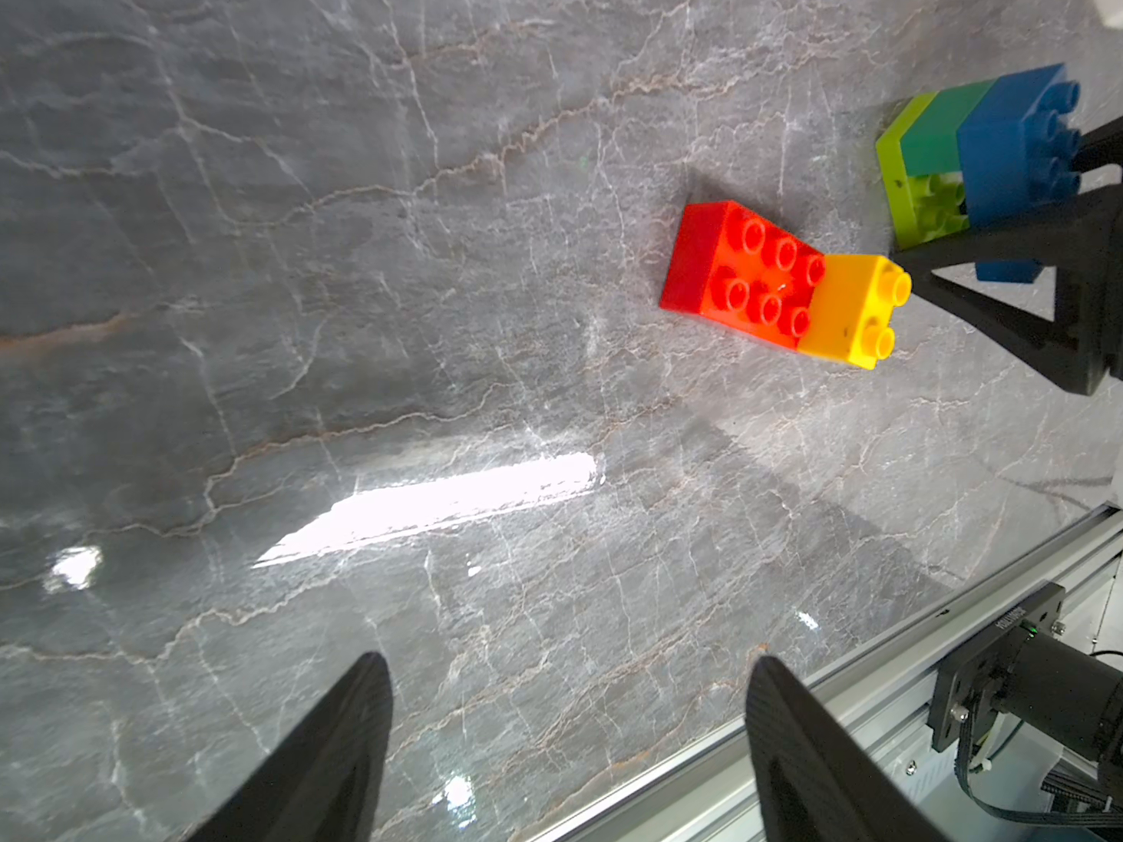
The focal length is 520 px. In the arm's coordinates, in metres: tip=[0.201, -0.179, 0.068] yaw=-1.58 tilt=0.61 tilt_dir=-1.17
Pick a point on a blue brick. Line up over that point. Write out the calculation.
Blue brick: pixel (1016, 139)
Spot straight below the gripper: (447, 543)
Offset right in the image ~ 0.194 m
Offset up in the image ~ 0.110 m
Image right, in the arm's axes = (cos(yaw), sin(yaw)) = (cos(-1.58), sin(-1.58)) = (-0.009, -1.000)
Image up, in the arm's axes = (-sin(yaw), cos(yaw)) = (1.000, -0.009)
Move = offset right * image right + offset up * image up = 0.194 * (-0.009, -1.000) + 0.110 * (1.000, -0.009) = (0.108, -0.195) m
Goal = tip + move = (0.201, -0.179) + (0.108, -0.195) = (0.309, -0.374) m
Length of the move = sqrt(0.108**2 + (-0.195)**2) = 0.223 m
Lined up before the move (within 0.02 m)? 0.223 >= 0.02, so no
